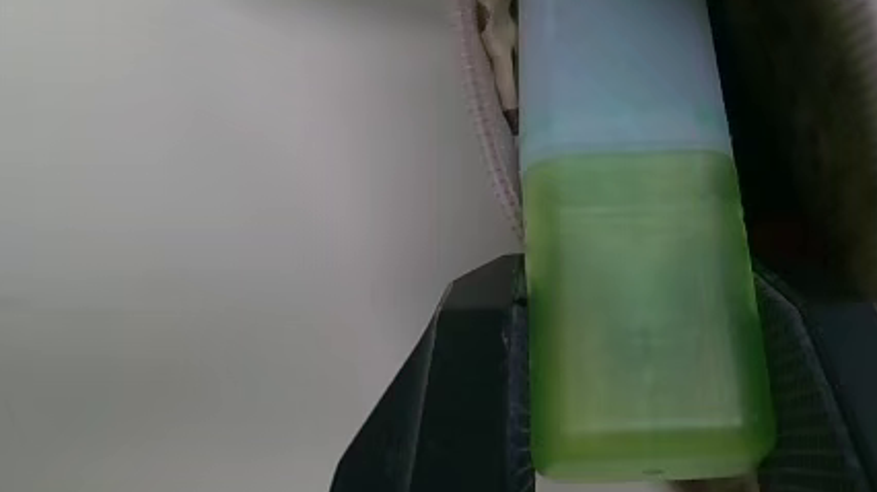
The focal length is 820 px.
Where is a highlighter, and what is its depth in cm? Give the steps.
Pixel: (622, 112)
Edge pixels: (520, 125), (725, 116)
Size in the image = √((725 - 520)² + (125 - 116)²) = 205 px
Real size ≈ 2.4 cm
Depth = focal length · real size / size in the image = 820 · 2.4 / 205 = 9.6 cm
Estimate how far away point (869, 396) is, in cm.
6.5
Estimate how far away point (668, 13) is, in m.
0.10
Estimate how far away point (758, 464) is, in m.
0.08
